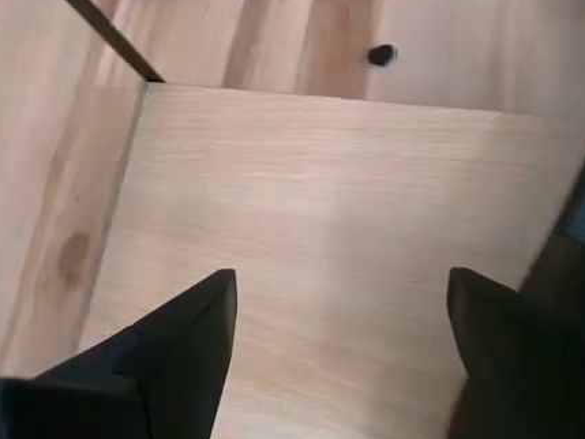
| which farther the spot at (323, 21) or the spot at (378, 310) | The spot at (323, 21). |
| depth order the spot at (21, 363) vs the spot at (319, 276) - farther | The spot at (21, 363). |
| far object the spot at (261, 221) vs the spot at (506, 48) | The spot at (506, 48). |
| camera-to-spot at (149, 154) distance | 21.4 centimeters. |
